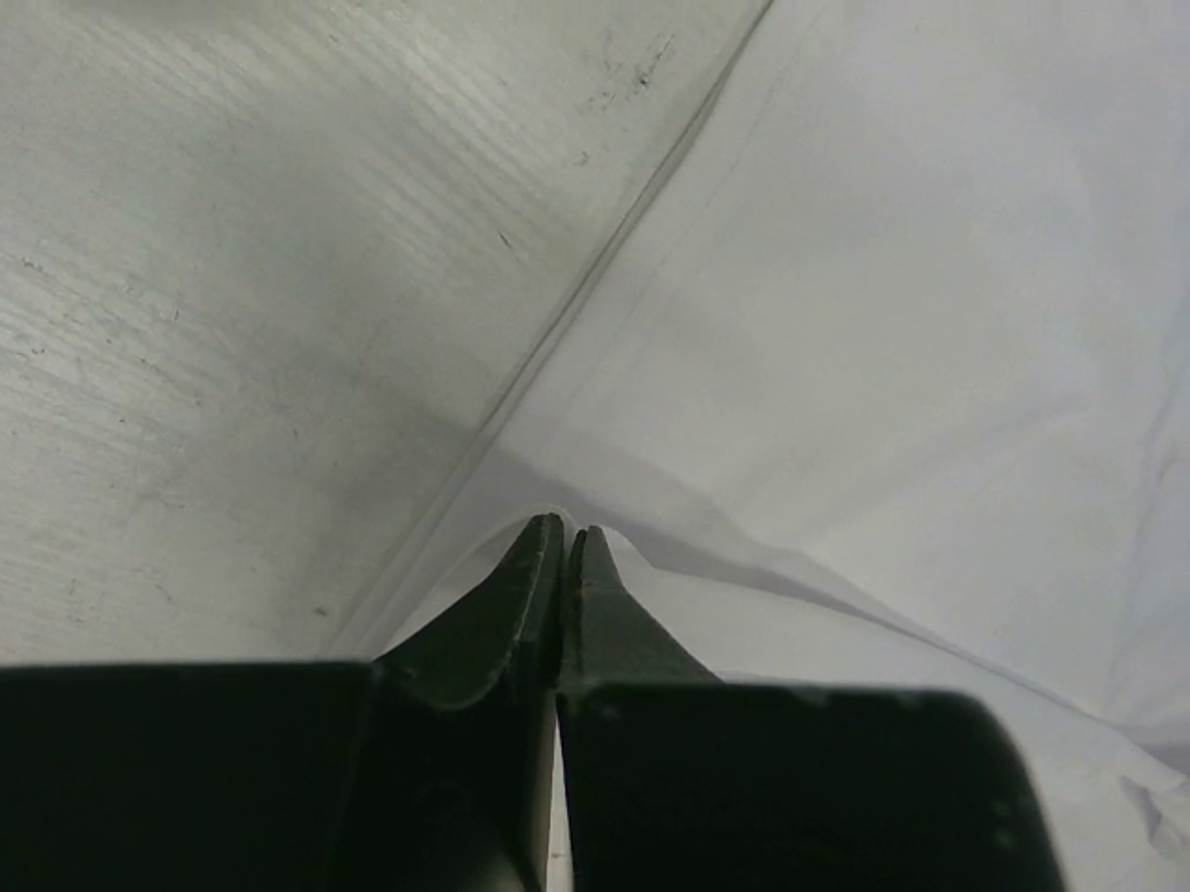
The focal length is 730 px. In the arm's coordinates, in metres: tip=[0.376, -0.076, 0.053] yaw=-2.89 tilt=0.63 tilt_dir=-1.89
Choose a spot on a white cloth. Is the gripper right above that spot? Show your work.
White cloth: pixel (865, 389)
Going straight down, the gripper lands at: (516, 469)
Error right in the image ≈ 0.102 m
Error up in the image ≈ 0.012 m
Image right, in the arm's axes = (cos(yaw), sin(yaw)) = (cos(-2.89), sin(-2.89)) = (-0.969, -0.249)
Image up, in the arm's axes = (-sin(yaw), cos(yaw)) = (0.249, -0.969)
Move = error right × image right + error up × image up = 0.102 × (-0.969, -0.249) + 0.012 × (0.249, -0.969) = (-0.096, -0.037) m
New position = tip + move = (0.376, -0.076) + (-0.096, -0.037) = (0.280, -0.113) m
Length of the move = √((-0.096)² + (-0.037)²) = 0.103 m
Lined up (within 0.02 m)? 0.103 ≥ 0.02, so no
